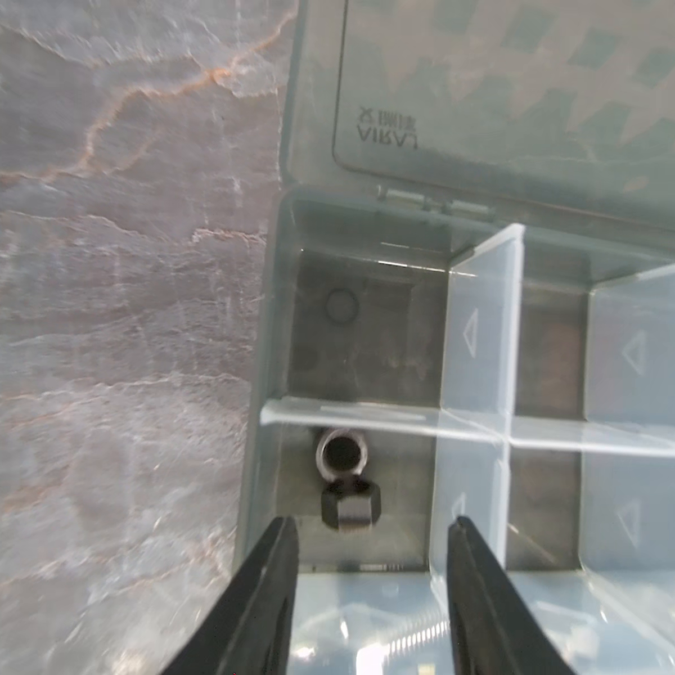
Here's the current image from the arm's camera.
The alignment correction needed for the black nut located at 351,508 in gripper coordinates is 0.5 cm to the left and 3.0 cm down.
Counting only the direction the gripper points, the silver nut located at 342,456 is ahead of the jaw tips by 5.2 cm.
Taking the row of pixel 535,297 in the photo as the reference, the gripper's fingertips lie below it.
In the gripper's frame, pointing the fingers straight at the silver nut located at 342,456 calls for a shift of 0.9 cm to the left and 2.4 cm down.
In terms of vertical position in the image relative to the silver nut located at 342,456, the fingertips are further down.
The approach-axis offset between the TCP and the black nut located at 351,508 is 3.4 cm.
